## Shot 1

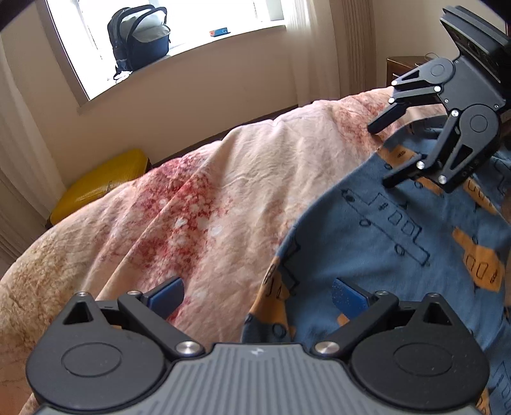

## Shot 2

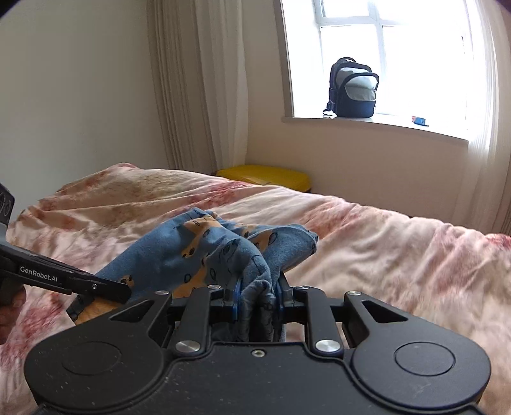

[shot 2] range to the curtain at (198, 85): 68.3 inches
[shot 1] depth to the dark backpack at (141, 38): 34.8 inches
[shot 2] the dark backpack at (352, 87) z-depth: 50.8 inches
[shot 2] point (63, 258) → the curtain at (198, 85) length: 70.8 inches
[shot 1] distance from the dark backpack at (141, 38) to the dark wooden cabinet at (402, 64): 52.0 inches
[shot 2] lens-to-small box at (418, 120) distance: 49.9 inches
